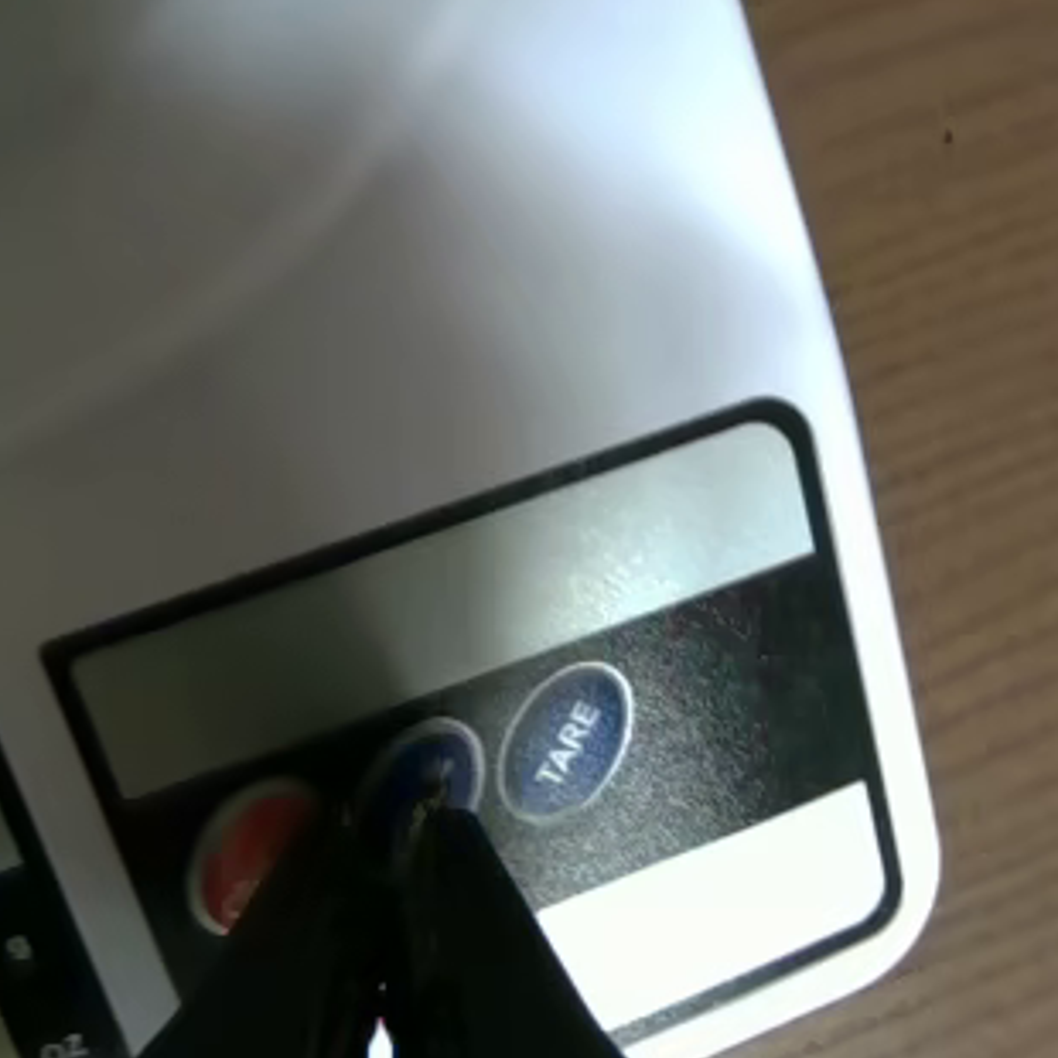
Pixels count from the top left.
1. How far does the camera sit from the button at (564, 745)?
Approx. 0.098 meters.
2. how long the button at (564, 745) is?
Approx. 0.015 meters.
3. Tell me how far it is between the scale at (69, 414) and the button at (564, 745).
Approx. 0.051 meters.
